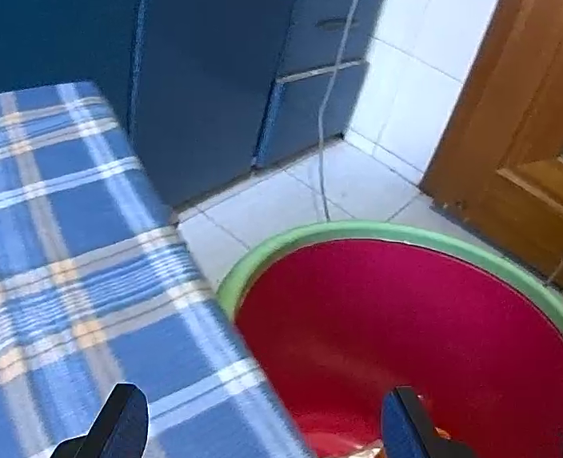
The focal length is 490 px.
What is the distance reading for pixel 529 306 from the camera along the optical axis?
320mm

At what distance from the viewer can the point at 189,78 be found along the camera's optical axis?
85.7 centimetres

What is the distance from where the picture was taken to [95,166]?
283mm

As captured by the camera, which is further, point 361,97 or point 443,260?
point 361,97

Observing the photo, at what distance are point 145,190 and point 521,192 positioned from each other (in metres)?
1.106

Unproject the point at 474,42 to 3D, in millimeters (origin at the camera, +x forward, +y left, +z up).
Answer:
(1135, -493, 484)

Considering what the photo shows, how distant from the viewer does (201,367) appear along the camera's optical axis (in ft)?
0.649

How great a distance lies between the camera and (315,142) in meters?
1.378

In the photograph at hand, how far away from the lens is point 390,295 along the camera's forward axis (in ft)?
1.220

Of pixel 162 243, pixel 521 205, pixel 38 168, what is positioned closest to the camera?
pixel 162 243

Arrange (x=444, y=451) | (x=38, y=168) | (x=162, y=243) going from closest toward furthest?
(x=444, y=451) < (x=162, y=243) < (x=38, y=168)

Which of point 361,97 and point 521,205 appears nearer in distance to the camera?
point 521,205

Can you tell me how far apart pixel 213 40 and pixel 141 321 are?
746mm

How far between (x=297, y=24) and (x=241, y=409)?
3.169 feet

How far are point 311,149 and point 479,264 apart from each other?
3.570 ft

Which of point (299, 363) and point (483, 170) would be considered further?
point (483, 170)

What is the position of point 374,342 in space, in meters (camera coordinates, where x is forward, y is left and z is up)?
(0.396, -0.077, -0.093)

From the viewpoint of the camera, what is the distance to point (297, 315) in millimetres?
353

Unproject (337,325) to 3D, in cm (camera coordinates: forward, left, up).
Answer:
(38.1, -4.4, -7.5)

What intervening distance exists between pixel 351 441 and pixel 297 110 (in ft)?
2.982

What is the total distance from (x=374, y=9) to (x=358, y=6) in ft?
0.288

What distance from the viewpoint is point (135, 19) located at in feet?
2.240

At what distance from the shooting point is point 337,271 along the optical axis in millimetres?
352
